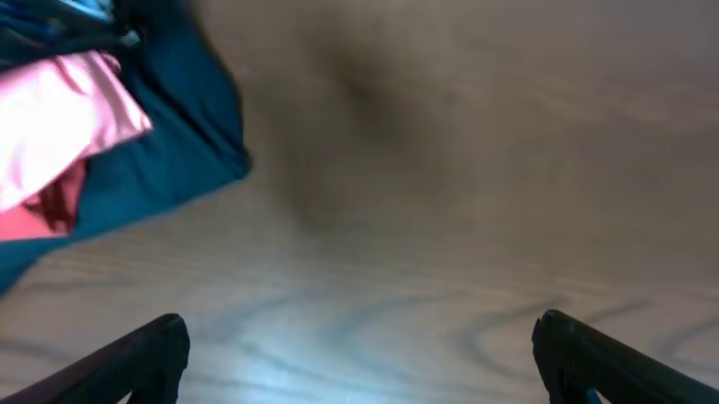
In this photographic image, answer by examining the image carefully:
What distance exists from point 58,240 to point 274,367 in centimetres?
18.1

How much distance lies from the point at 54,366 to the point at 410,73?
15.03 inches

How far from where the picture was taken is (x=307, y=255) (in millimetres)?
311

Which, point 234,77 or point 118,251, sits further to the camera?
point 234,77

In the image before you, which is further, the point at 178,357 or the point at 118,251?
the point at 118,251

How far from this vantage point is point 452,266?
32.6 cm

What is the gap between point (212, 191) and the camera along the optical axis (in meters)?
0.309

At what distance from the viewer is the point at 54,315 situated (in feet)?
0.917

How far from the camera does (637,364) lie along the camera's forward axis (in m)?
0.064

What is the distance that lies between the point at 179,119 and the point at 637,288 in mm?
428

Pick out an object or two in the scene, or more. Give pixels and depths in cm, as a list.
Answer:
- navy blue garment [169, 146]: 26.0 cm
- salmon-pink garment [67, 112]: 20.4 cm

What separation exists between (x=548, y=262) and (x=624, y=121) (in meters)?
0.172

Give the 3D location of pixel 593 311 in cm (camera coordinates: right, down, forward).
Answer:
(21.5, 10.1, 33.6)

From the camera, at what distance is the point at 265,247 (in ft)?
1.010

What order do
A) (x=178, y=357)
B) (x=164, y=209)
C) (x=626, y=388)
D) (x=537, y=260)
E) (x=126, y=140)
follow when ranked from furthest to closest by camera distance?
1. (x=537, y=260)
2. (x=164, y=209)
3. (x=126, y=140)
4. (x=178, y=357)
5. (x=626, y=388)

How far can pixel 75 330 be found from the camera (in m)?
0.280

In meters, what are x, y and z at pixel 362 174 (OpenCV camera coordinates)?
(0.000, -0.025, 0.328)

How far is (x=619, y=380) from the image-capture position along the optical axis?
0.065m
